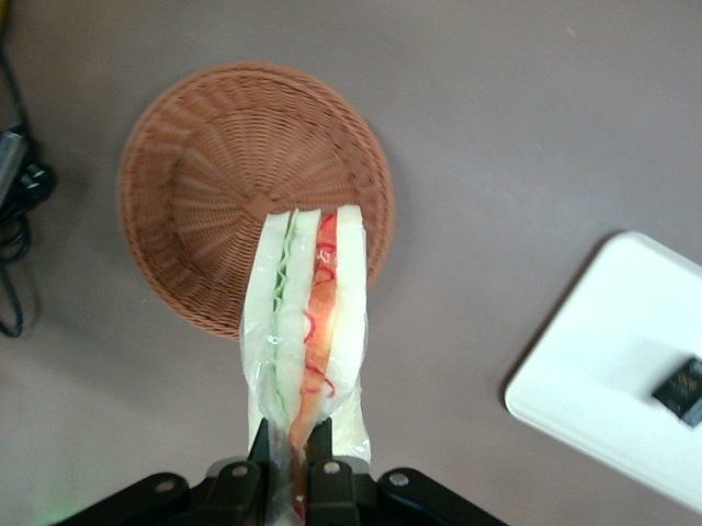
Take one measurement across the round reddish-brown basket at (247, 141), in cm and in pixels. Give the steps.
True size ≈ 28.6 cm
Opposite edges: (128, 242), (377, 140)
Size in pixels = √((377 − 128)² + (242 − 140)²) = 269 px
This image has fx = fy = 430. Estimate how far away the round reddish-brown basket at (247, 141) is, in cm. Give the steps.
Distance = focal length × true size ÷ size in pixels = 430 × 28.6 ÷ 269 = 45.7 cm
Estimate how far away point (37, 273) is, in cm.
52.8
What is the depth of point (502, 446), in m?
0.558
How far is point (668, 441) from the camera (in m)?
0.545
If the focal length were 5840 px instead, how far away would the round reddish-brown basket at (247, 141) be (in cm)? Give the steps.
Distance = focal length × true size ÷ size in pixels = 5840 × 28.6 ÷ 269 = 620.9 cm
